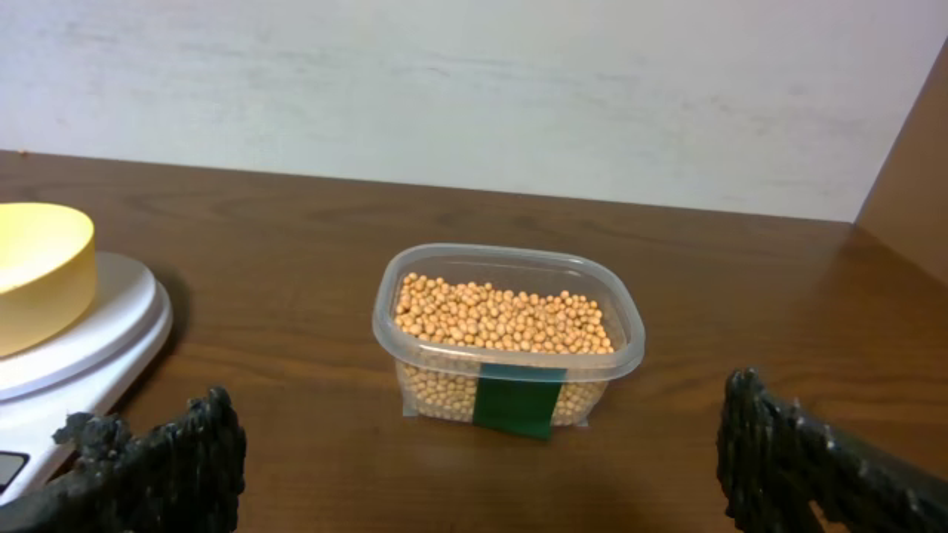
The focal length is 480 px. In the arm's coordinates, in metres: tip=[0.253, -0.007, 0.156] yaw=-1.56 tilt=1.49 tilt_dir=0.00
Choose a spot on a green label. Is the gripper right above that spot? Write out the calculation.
Green label: at (519, 403)
Going straight down, the gripper lands: below the picture
Offset right in the picture ≈ 0.039 m
Offset up in the picture ≈ 0.138 m
Picture right, in the arm's axes = (cos(yaw), sin(yaw)) = (cos(-1.56), sin(-1.56)) = (0.011, -1.000)
Picture up, in the arm's axes = (-sin(yaw), cos(yaw)) = (1.000, 0.011)
Move = offset right × picture right + offset up × picture up = 0.039 × (0.011, -1.000) + 0.138 × (1.000, 0.011) = (0.138, -0.037) m
Goal = tip + move = (0.253, -0.007) + (0.138, -0.037) = (0.391, -0.044) m
Distance to move = √(0.138² + (-0.037)²) = 0.143 m
Lined up (within 0.02 m)? 0.143 ≥ 0.02, so no
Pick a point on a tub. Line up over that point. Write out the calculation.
Tub: at (511, 370)
Going straight down, the gripper lands: below the picture
Offset right in the picture ≈ 0.030 m
Offset up in the picture ≈ 0.129 m
Picture right, in the arm's axes = (cos(yaw), sin(yaw)) = (cos(-1.56), sin(-1.56)) = (0.011, -1.000)
Picture up, in the arm's axes = (-sin(yaw), cos(yaw)) = (1.000, 0.011)
Move = offset right × picture right + offset up × picture up = 0.030 × (0.011, -1.000) + 0.129 × (1.000, 0.011) = (0.129, -0.029) m
Goal = tip + move = (0.253, -0.007) + (0.129, -0.029) = (0.382, -0.036) m
Distance to move = √(0.129² + (-0.029)²) = 0.132 m
Already lined up (within 0.02 m)? 0.132 ≥ 0.02, so no
